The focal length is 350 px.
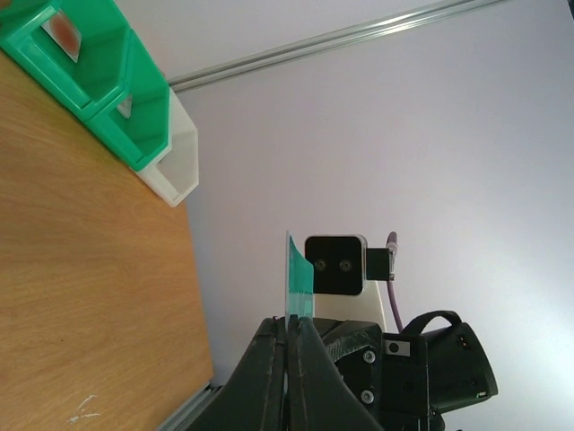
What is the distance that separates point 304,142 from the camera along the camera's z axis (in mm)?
814

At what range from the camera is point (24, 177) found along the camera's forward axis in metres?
0.376

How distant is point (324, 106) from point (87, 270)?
1.981 ft

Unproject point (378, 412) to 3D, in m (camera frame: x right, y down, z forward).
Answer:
(0.055, 0.115, 0.201)

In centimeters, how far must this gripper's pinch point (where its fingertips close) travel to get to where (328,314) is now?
16.0

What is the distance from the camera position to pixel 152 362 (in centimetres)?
53.0

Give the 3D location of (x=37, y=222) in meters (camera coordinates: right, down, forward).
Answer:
(-0.270, 0.010, 0.380)

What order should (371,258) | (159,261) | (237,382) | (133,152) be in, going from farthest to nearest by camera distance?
1. (159,261)
2. (133,152)
3. (371,258)
4. (237,382)

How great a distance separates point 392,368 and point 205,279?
62.2 cm

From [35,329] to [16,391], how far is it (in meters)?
0.056

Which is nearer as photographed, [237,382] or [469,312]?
[237,382]

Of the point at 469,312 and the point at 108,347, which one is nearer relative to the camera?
the point at 108,347

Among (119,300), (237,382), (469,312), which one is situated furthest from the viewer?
(469,312)

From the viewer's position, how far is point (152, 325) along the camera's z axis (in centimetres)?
54.9

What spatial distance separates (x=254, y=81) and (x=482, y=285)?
2.254 feet

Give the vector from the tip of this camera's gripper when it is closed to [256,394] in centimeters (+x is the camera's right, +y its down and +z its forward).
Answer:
(-0.5, -0.3, -3.7)

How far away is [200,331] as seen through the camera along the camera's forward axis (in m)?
0.717

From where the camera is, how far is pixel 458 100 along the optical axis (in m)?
0.768

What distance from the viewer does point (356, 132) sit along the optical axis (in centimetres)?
79.8

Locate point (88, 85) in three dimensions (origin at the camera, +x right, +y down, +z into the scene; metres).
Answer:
(-0.266, -0.173, 0.473)

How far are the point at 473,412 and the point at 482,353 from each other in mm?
547

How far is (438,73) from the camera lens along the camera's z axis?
78.4 cm

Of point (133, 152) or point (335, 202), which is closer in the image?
point (133, 152)

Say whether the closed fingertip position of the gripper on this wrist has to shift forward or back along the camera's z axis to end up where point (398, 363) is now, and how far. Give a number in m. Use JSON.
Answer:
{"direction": "forward", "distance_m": 0.125}

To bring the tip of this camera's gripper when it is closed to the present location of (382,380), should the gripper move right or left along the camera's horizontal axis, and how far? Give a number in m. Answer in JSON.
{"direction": "right", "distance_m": 0.061}

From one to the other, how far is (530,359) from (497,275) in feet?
0.554

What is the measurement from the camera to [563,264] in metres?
0.685
